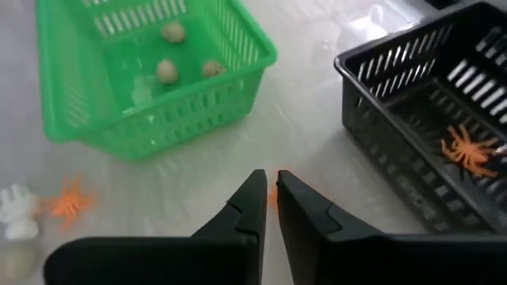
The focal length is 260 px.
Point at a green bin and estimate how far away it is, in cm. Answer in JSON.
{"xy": [150, 71], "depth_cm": 20.1}
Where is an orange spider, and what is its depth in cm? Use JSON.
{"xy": [468, 150], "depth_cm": 15.5}
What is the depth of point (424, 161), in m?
0.109
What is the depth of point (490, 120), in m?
0.164
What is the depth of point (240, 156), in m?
0.165
